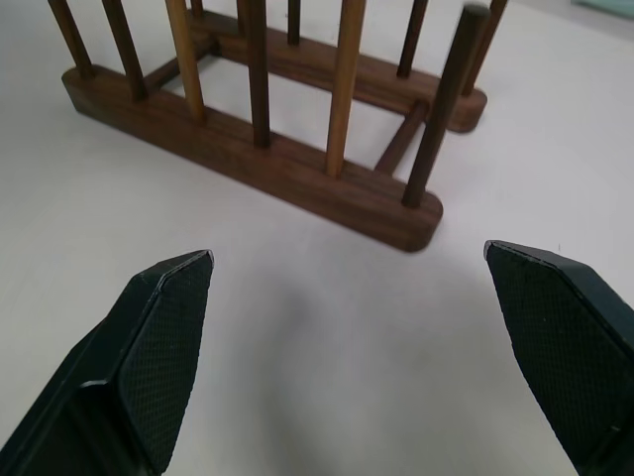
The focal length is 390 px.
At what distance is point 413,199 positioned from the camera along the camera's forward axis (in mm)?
163

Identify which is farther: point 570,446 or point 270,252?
point 270,252

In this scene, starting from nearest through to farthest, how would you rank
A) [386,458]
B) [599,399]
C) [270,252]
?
[599,399] < [386,458] < [270,252]

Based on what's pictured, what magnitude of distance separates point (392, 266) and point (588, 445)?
0.105 m

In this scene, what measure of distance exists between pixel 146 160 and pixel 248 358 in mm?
123

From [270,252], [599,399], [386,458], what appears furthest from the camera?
[270,252]

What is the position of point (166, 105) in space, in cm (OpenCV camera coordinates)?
(-7.6, -6.9, 20.4)

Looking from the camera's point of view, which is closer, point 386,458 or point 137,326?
point 137,326

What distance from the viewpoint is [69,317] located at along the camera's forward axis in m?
0.146

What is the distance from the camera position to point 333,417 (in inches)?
5.05

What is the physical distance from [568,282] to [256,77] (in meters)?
0.134

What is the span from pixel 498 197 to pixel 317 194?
0.307 feet

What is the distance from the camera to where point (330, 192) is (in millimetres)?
171

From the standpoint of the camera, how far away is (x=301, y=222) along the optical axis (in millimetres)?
180

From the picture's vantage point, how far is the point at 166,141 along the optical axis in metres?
0.202

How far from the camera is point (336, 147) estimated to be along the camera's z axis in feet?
0.534

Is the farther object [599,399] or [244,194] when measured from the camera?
[244,194]

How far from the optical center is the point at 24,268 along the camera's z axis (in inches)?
6.28

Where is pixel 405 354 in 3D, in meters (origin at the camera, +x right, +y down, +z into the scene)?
(0.034, 0.042, 0.141)

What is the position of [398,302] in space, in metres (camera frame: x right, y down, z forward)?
(0.034, 0.026, 0.155)

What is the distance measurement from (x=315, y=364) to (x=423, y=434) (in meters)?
0.042

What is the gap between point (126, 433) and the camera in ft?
0.201

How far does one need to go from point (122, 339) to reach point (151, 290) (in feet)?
0.040
